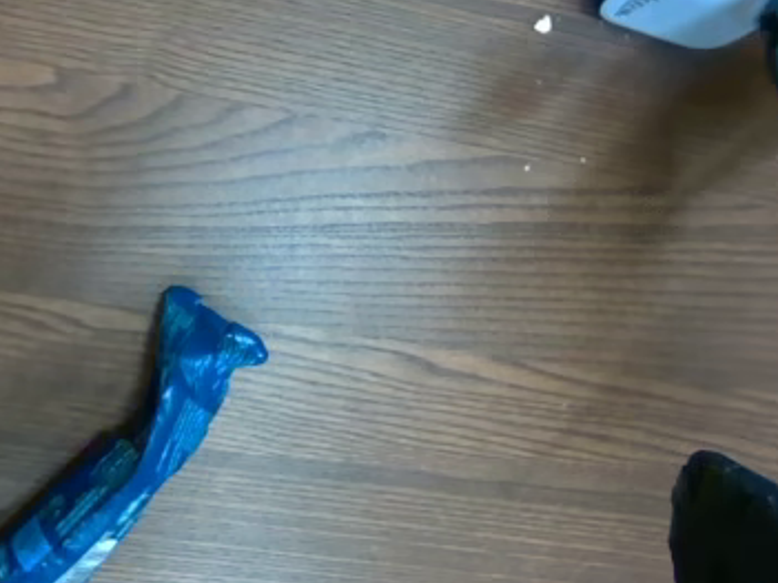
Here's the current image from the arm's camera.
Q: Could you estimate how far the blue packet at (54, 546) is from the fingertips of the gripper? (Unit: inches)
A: The Euclidean distance from the gripper fingertips to the blue packet at (54, 546) is 11.5 inches.
